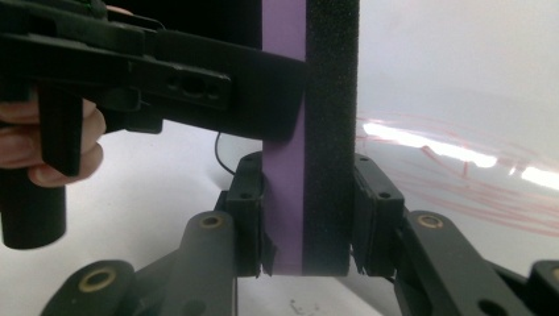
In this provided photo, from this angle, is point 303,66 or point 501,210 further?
point 501,210

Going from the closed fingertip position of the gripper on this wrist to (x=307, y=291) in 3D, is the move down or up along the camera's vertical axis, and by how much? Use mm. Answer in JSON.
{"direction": "down", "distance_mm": 82}

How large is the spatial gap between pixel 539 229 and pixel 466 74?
97 mm

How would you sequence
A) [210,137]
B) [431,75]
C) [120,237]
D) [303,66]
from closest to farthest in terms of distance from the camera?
1. [303,66]
2. [431,75]
3. [120,237]
4. [210,137]

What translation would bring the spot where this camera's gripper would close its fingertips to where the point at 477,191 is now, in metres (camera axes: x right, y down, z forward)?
(0.102, 0.010, 0.045)

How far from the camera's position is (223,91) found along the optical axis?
0.071m

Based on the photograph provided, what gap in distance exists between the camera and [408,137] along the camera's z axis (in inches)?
7.43

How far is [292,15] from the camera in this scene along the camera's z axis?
0.227 ft

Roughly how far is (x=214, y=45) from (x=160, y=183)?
0.271 m

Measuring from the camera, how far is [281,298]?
190 millimetres

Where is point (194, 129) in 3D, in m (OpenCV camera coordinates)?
(-0.124, -0.043, 0.424)

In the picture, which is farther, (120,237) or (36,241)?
(120,237)

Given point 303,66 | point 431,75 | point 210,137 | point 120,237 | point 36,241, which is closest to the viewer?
point 303,66

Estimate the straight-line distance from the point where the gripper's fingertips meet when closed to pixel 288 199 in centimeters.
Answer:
3.4

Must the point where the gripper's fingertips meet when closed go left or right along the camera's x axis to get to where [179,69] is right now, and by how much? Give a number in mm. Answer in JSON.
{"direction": "left", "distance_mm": 33}

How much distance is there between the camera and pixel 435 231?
0.215 ft

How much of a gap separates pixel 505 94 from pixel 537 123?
2.3 centimetres

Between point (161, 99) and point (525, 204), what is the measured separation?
0.576 ft

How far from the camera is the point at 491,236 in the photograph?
0.487ft

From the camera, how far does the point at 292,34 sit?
0.226 feet

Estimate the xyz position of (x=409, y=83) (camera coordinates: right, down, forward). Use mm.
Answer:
(92, -53, 199)

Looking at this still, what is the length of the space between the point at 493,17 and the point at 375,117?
93 millimetres

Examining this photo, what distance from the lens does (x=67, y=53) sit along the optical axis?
6.4 centimetres

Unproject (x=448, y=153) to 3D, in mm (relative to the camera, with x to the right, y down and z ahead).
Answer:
(103, -3, 172)

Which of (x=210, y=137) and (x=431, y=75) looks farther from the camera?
(x=210, y=137)

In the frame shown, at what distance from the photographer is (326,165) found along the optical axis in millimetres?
77
